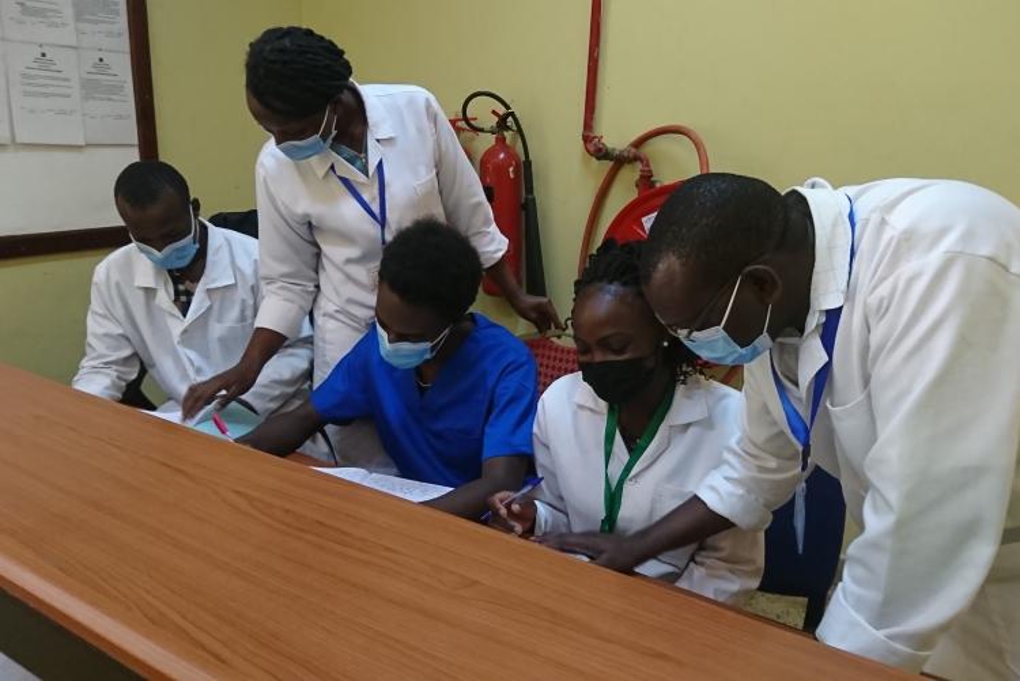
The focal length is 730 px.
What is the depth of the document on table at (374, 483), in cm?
133.2
